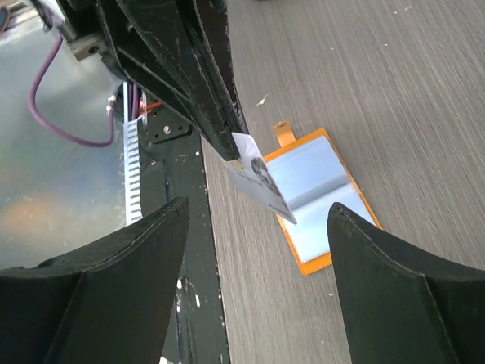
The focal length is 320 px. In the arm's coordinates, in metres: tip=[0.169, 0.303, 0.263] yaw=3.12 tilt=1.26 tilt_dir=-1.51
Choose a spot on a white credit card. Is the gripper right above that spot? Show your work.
White credit card: pixel (249, 172)
Going straight down, the gripper lands at: (310, 257)
Error right in the image: about -0.007 m
Error up in the image: about 0.023 m
Image right, in the arm's axes = (cos(yaw), sin(yaw)) = (cos(3.12), sin(3.12)) = (-1.000, 0.022)
Image up, in the arm's axes = (-sin(yaw), cos(yaw)) = (-0.022, -1.000)
Move = error right * image right + error up * image up = -0.007 * (-1.000, 0.022) + 0.023 * (-0.022, -1.000) = (0.006, -0.023) m
Target = tip + move = (0.169, 0.303) + (0.006, -0.023) = (0.175, 0.280) m
Distance to move = sqrt(0.006^2 + (-0.023)^2) = 0.024 m
Lined up (within 0.02 m)? 0.024 >= 0.02, so no
